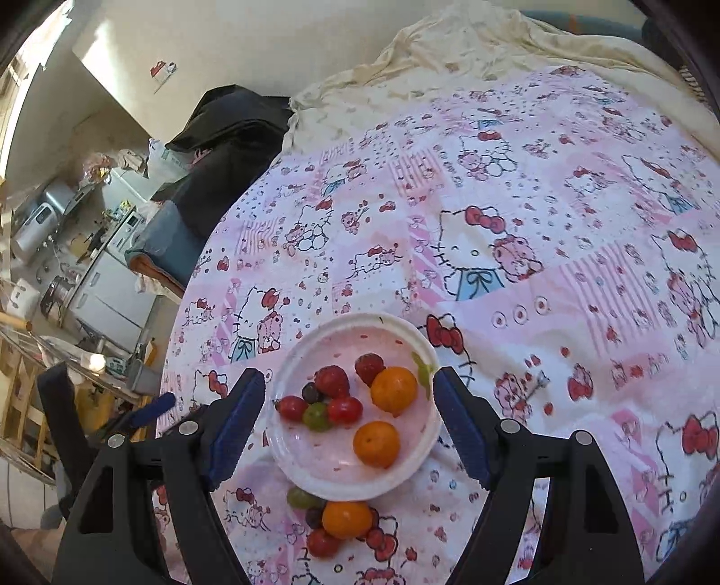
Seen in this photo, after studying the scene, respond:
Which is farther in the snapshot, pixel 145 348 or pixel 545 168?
pixel 145 348

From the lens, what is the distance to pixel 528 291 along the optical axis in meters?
0.22

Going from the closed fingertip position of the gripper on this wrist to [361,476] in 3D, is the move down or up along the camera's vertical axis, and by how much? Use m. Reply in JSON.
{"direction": "down", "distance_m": 0.129}

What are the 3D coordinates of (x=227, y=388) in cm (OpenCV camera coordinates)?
(-17.6, 13.0, 36.1)

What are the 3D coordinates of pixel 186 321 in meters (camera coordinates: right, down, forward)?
(-0.299, 0.041, 0.450)

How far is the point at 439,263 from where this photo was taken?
30.1 centimetres

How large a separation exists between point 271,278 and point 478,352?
33.9cm

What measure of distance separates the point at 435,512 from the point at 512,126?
1.851 ft

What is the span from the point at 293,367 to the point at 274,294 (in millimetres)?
140

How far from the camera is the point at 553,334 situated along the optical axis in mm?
192

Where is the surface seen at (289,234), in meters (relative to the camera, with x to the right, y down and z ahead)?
(-0.109, -0.118, 0.492)

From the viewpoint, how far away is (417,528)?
170 millimetres

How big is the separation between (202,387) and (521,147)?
62.2 centimetres

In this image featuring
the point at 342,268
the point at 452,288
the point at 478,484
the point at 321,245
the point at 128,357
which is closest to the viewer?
the point at 478,484

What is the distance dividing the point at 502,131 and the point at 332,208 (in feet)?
1.12

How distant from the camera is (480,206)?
30.7 centimetres

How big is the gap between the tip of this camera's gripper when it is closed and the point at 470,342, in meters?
0.15

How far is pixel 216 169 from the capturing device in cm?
74.3

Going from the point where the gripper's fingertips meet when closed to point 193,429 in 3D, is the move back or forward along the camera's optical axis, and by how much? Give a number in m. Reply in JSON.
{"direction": "back", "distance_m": 0.060}

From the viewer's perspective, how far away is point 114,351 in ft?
5.68

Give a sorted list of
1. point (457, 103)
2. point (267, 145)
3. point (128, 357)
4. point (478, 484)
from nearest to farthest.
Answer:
point (478, 484) → point (457, 103) → point (267, 145) → point (128, 357)

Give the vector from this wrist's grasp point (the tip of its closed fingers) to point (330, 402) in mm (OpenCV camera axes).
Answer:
(-19, 66, 132)

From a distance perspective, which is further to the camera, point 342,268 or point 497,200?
point 342,268

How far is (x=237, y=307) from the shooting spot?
17.28 inches

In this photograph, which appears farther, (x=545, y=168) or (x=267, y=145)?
(x=267, y=145)

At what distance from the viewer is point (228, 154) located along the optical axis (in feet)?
2.72

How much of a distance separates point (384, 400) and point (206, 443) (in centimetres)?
19.1
